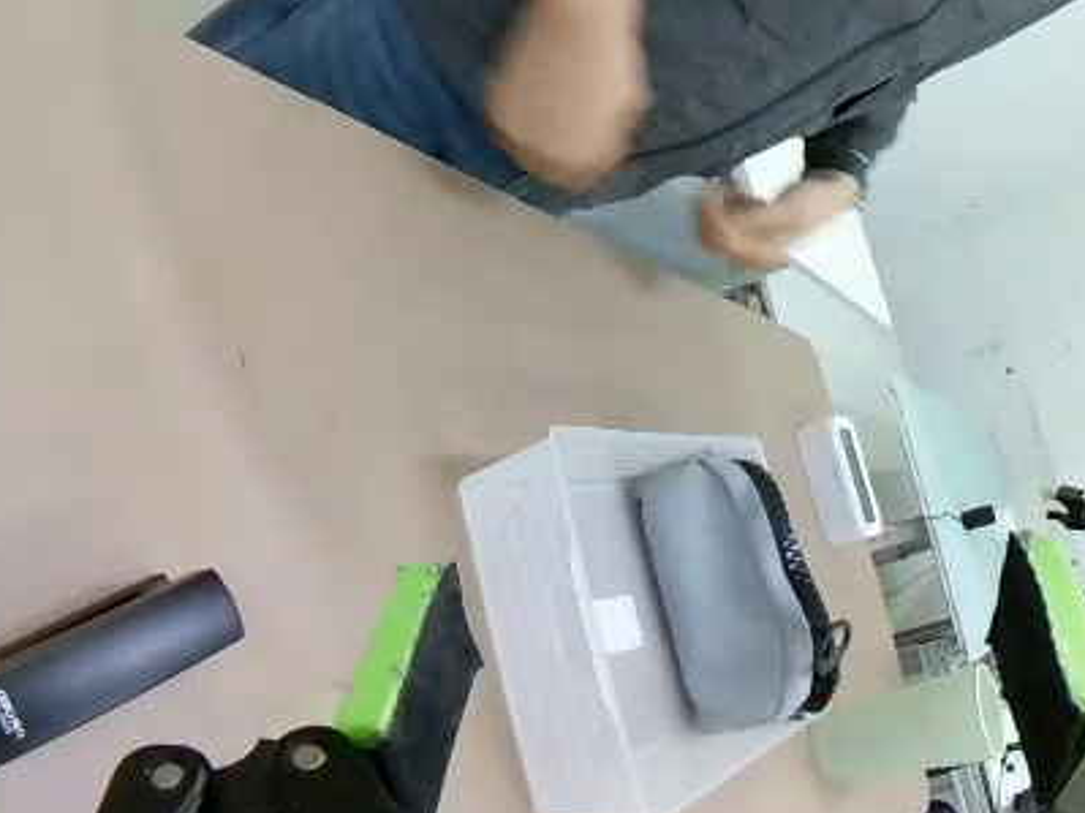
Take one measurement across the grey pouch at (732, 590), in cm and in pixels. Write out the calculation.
Real size ≈ 10.1 cm
Endpoints: (664, 610), (805, 570)
Size in the image = sqrt((805 - 664)^2 + (610 - 570)^2) = 147 px
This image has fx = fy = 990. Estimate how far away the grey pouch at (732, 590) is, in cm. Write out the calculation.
Distance = focal length * real size / size in the image = 990 * 10.1 / 147 = 68.0 cm
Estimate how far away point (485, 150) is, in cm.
70.3
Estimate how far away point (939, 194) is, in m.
3.707
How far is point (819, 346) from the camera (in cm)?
148.3
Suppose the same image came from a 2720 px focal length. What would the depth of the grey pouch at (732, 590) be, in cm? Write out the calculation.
Distance = focal length * real size / size in the image = 2720 * 10.1 / 147 = 186.9 cm
